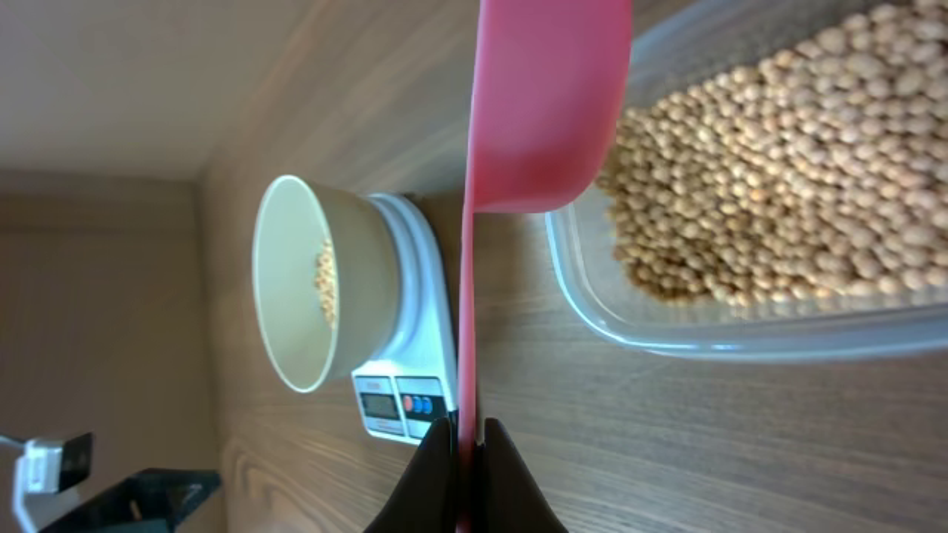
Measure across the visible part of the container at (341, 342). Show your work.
Physical size ≈ 13.4 cm
Edge pixels: (325, 187), (325, 379)
Size in the image = 379 − 187 = 192 px
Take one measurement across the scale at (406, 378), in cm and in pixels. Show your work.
Physical size ≈ 21.3 cm
Edge pixels: (404, 197), (404, 441)
Size in the image = 441 − 197 = 244 px
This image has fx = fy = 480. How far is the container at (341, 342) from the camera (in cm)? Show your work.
Distance from the camera = focal length × physical size ÷ size in the image = 480 × 13.4 ÷ 192 = 33.5 cm
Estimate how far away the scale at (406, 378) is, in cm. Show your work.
Distance from the camera = focal length × physical size ÷ size in the image = 480 × 21.3 ÷ 244 = 41.9 cm
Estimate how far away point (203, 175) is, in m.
0.995
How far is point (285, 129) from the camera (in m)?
0.640
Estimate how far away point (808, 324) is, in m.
0.157
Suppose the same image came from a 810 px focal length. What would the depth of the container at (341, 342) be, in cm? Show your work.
Distance from the camera = focal length × physical size ÷ size in the image = 810 × 13.4 ÷ 192 = 56.5 cm
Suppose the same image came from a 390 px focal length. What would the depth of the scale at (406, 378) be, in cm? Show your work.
Distance from the camera = focal length × physical size ÷ size in the image = 390 × 21.3 ÷ 244 = 34.0 cm
